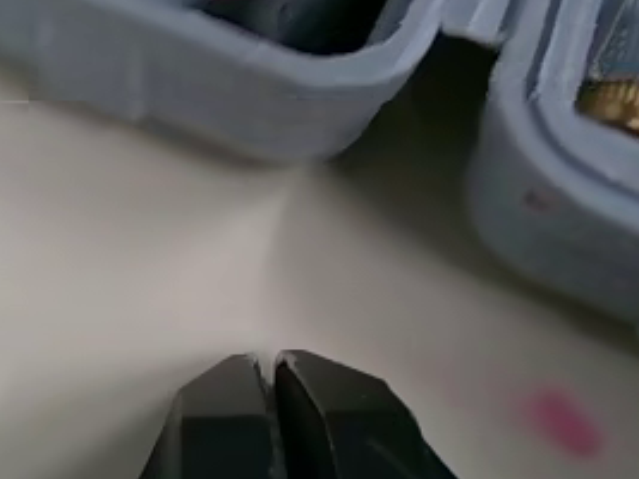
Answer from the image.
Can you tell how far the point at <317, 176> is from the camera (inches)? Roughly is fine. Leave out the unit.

5

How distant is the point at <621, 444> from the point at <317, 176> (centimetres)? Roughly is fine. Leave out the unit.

5

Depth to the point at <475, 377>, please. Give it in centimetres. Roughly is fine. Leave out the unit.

11

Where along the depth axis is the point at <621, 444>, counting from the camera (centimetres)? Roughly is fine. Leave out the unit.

11

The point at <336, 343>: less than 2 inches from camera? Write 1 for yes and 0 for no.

0

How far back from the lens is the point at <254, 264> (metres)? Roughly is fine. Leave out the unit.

0.11

